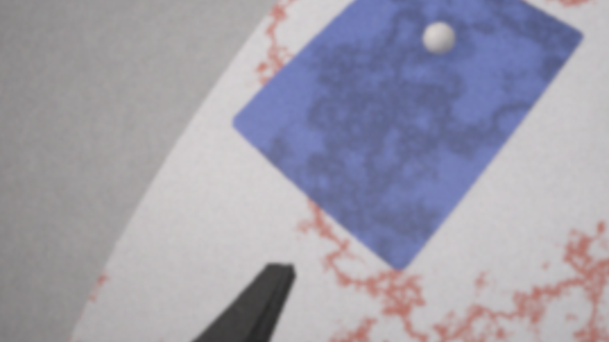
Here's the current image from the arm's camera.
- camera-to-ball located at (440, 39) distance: 37 cm
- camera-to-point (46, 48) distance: 193 cm
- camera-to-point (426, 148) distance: 37 cm
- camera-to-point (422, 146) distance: 37 cm
